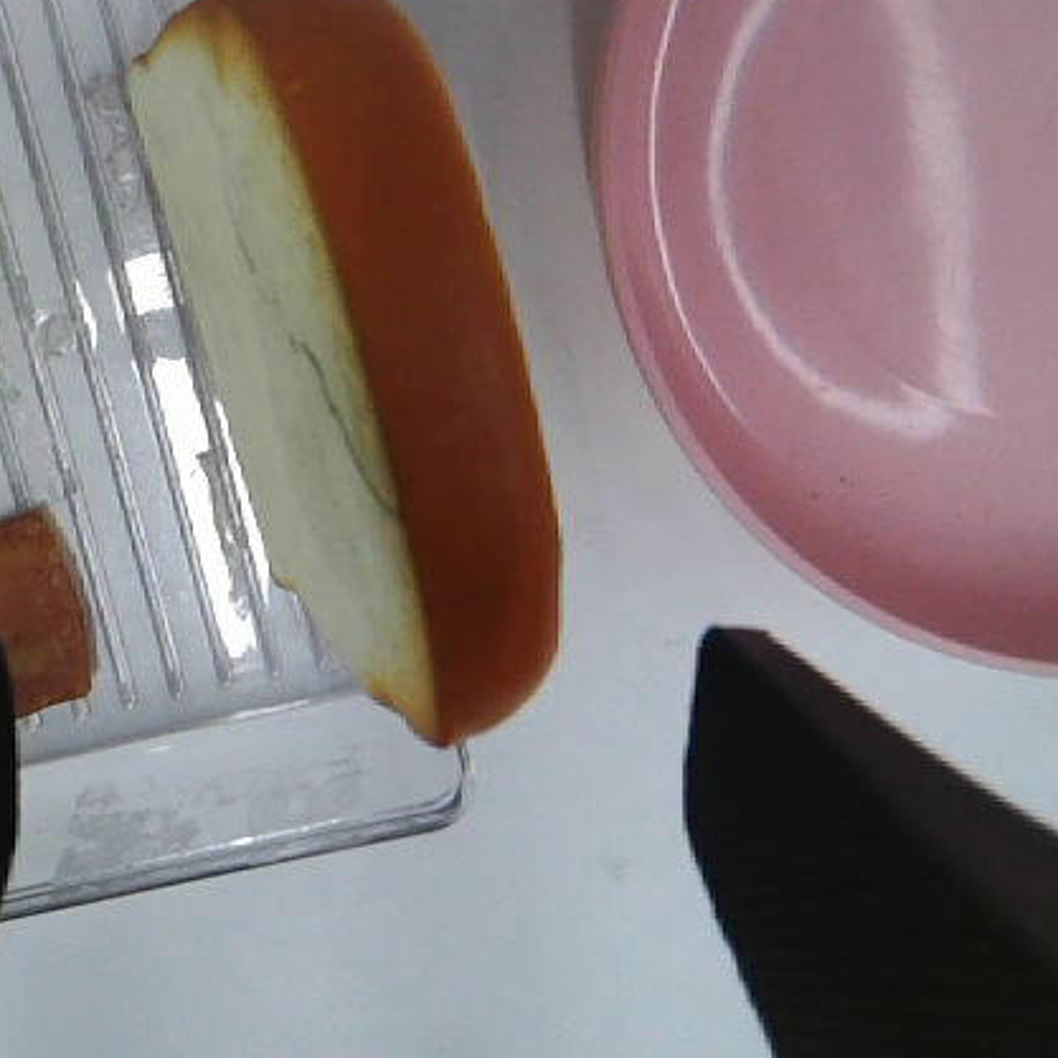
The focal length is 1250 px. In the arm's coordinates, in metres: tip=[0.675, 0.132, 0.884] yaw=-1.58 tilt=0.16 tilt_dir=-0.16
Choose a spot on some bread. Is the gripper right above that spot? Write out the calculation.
Bread: at (310, 163)
Going straight down, the gripper lands at: (332, 561)
Gap right in the image ≈ -0.003 m
Gap up in the image ≈ 0.052 m
Image right, in the arm's axes = (cos(yaw), sin(yaw)) = (cos(-1.58), sin(-1.58)) = (-0.009, -1.000)
Image up, in the arm's axes = (-sin(yaw), cos(yaw)) = (1.000, -0.009)
Move = gap right × image right + gap up × image up = -0.003 × (-0.009, -1.000) + 0.052 × (1.000, -0.009) = (0.052, 0.003) m
Target = tip + move = (0.675, 0.132) + (0.052, 0.003) = (0.727, 0.135) m
Length of the move = √(0.052² + 0.003²) = 0.052 m
Lined up (within 0.02 m)? 0.052 ≥ 0.02, so no
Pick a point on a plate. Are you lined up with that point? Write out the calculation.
Plate: at (879, 117)
Going straight down, the gripper lands at: (332, 561)
Gap right in the image ≈ 0.112 m
Gap up in the image ≈ 0.061 m
Image right, in the arm's axes = (cos(yaw), sin(yaw)) = (cos(-1.58), sin(-1.58)) = (-0.009, -1.000)
Image up, in the arm's axes = (-sin(yaw), cos(yaw)) = (1.000, -0.009)
Move = gap right × image right + gap up × image up = 0.112 × (-0.009, -1.000) + 0.061 × (1.000, -0.009) = (0.060, -0.113) m
Target = tip + move = (0.675, 0.132) + (0.060, -0.113) = (0.735, 0.019) m
Length of the move = √(0.060² + (-0.113)²) = 0.128 m
Lined up (within 0.02 m)? 0.128 ≥ 0.02, so no
